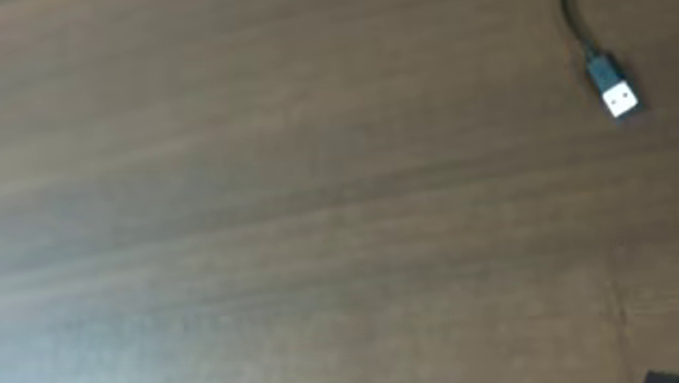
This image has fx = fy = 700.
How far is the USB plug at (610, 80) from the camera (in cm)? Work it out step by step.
Physical size ≈ 3.1 cm
Endpoints: (596, 54), (627, 111)
Size in pixels = √((627 - 596)² + (111 - 54)²) = 65 px
Depth = focal length · physical size / size in pixels = 700 · 3.1 / 65 = 33.4 cm
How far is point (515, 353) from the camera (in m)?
0.285
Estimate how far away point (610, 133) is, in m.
0.317
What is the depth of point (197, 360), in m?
0.332
